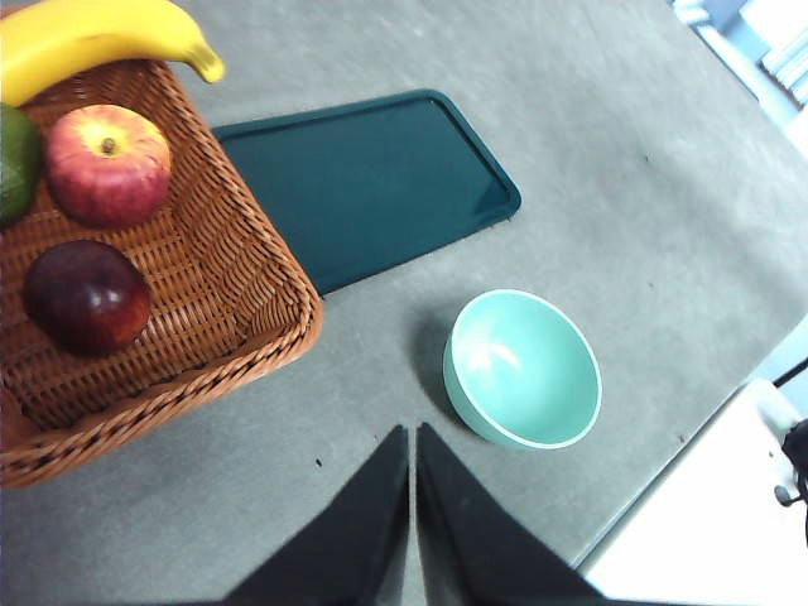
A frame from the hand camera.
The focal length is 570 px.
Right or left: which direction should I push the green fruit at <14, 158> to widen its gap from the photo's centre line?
Left
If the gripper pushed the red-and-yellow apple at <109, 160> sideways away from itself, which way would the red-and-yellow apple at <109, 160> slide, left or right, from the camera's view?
Left
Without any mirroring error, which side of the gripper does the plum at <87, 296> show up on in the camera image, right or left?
Left
